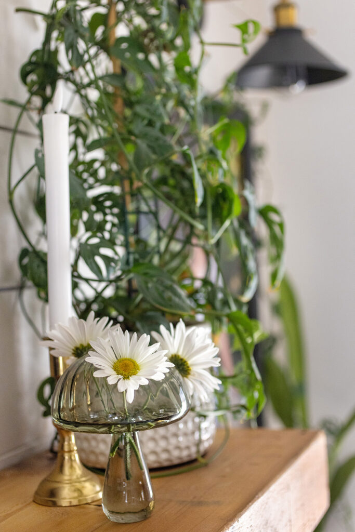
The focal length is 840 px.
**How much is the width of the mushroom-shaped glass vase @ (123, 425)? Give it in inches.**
4.5

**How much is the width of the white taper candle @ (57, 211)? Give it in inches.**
0.9

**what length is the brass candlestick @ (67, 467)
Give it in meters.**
0.138

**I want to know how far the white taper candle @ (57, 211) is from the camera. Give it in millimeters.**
796

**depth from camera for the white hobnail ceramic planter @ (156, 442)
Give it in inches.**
32.9

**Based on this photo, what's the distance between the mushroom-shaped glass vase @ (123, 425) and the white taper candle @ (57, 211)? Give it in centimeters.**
22.1

